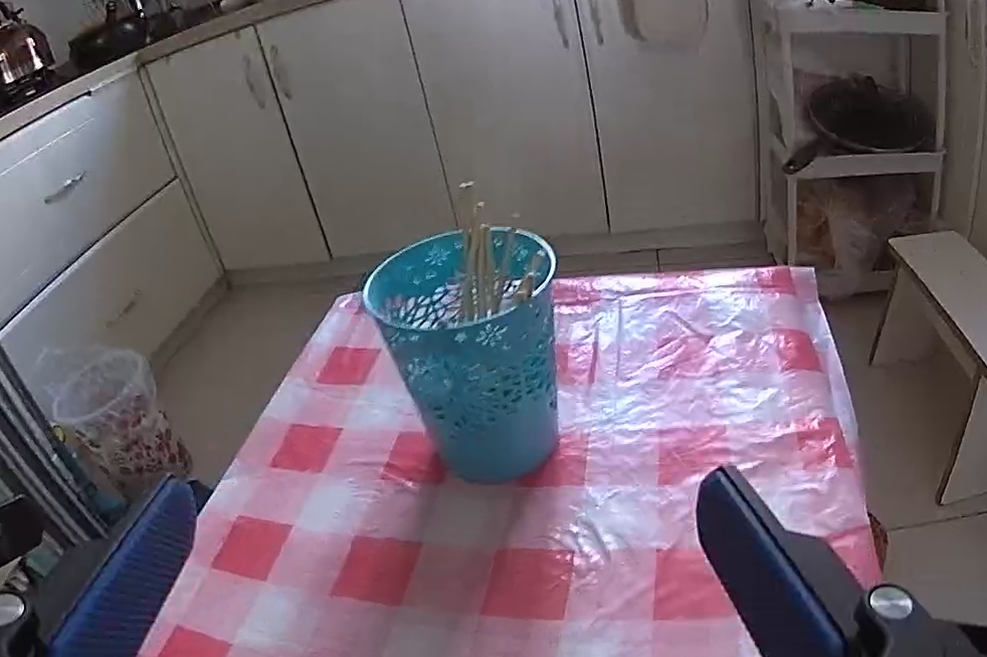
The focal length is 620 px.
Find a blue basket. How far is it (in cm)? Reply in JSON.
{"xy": [483, 383], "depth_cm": 39.1}
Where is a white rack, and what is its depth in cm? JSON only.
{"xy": [785, 15], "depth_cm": 82.9}
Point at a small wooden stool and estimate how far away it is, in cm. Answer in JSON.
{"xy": [947, 291], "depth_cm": 69.2}
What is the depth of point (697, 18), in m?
0.99
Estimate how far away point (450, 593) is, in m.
0.38
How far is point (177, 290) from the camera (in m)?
1.55
